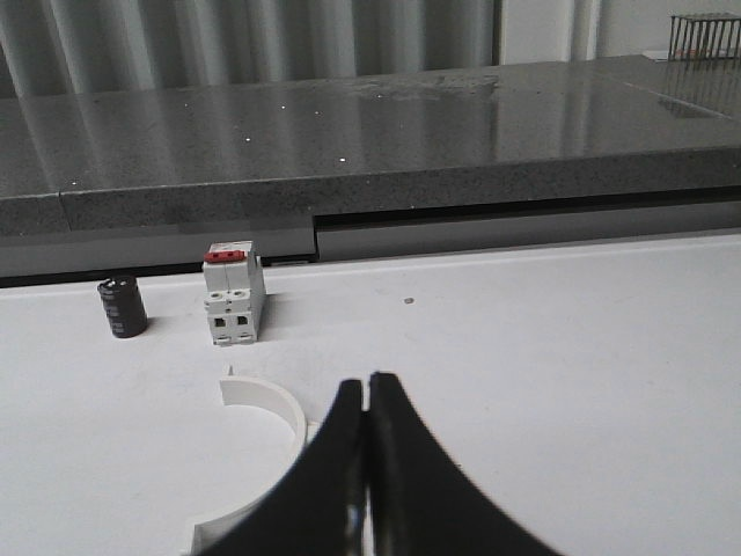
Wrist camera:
the capacitor at 119,290 camera depth (cm) ... 47.2
length of the capacitor at 119,290 (cm) ... 5.2
